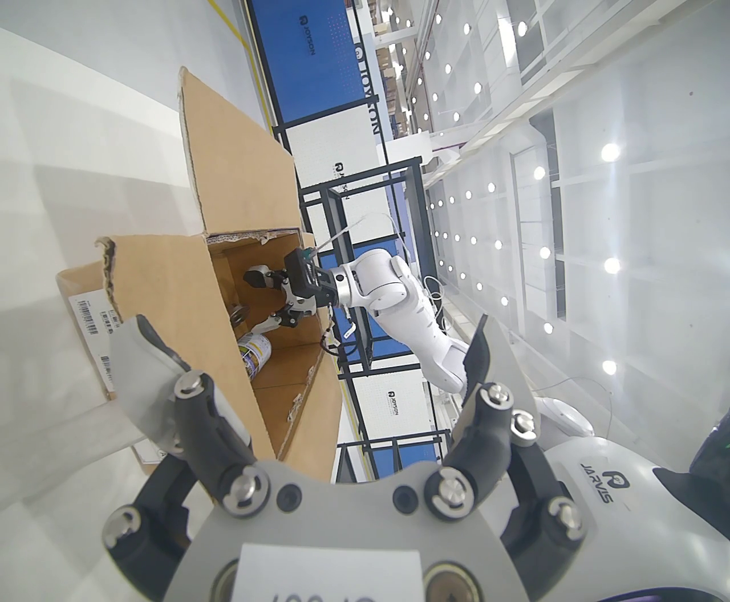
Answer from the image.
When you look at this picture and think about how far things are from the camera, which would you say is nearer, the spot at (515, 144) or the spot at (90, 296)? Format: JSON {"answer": "spot at (90, 296)"}
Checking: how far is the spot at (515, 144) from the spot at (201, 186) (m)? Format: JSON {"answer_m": 5.94}
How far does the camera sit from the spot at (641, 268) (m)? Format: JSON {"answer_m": 3.33}
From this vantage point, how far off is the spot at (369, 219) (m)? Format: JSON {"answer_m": 3.06}
